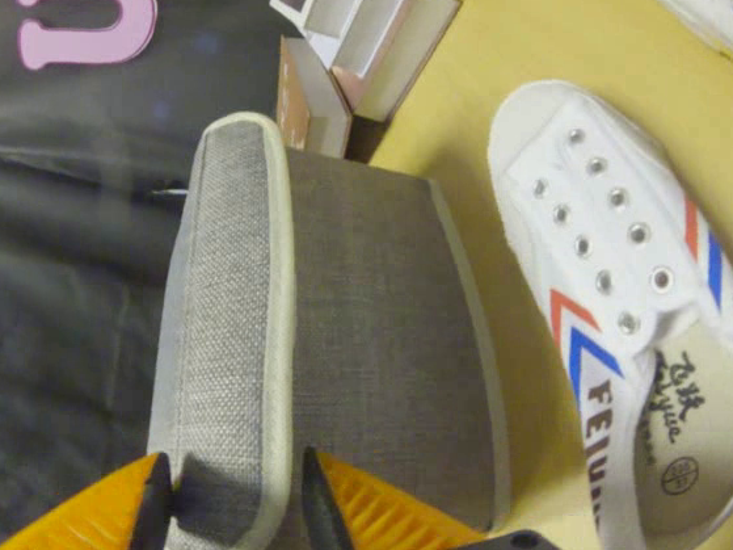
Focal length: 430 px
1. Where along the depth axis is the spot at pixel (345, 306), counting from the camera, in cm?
22
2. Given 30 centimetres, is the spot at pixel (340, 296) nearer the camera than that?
Yep
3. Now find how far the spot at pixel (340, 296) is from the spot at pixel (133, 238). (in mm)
927
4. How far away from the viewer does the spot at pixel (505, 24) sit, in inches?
10
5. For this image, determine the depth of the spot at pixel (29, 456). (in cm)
61
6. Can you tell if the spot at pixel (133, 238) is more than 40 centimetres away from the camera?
Yep
